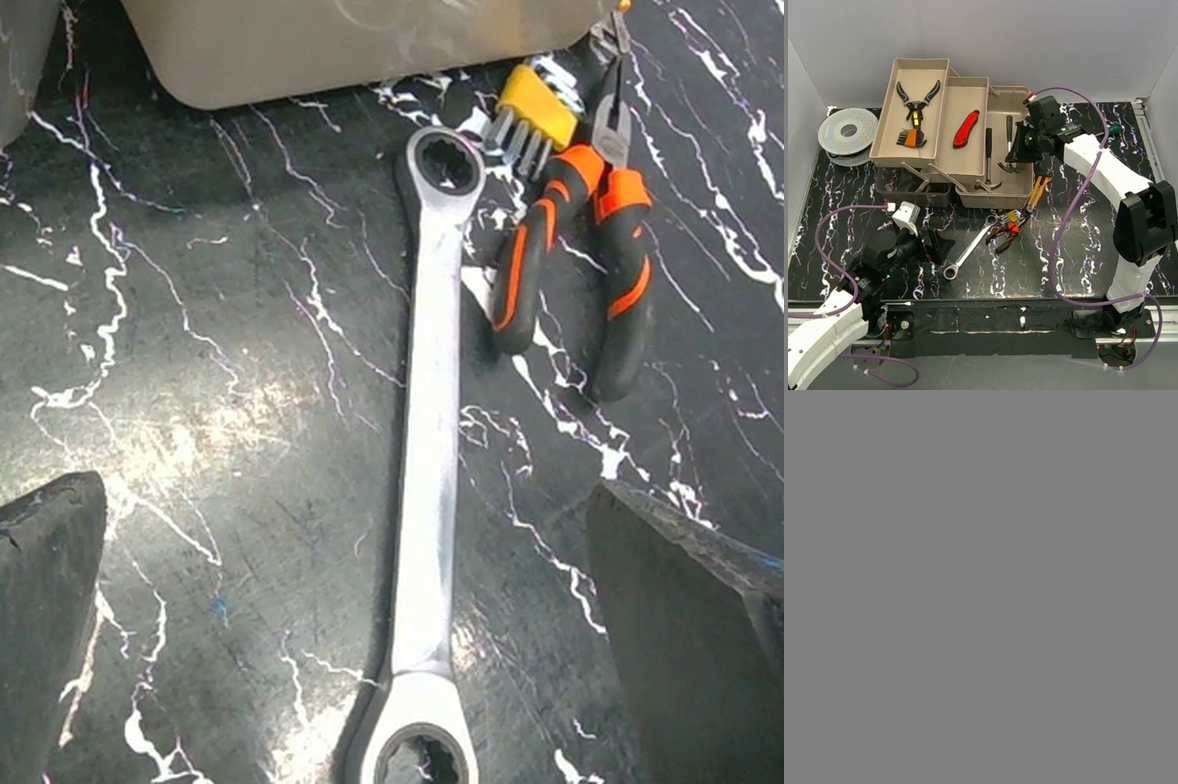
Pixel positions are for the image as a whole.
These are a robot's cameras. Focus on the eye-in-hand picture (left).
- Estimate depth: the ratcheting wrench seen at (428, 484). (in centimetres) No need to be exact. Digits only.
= 25
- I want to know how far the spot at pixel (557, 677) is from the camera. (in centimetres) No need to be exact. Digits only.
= 26
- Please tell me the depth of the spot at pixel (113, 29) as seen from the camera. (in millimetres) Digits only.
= 264
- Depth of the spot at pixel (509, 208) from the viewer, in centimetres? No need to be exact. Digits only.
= 31
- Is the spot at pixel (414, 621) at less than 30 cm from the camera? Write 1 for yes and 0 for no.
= 1
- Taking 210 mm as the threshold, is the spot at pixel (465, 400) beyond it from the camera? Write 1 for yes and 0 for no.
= 1
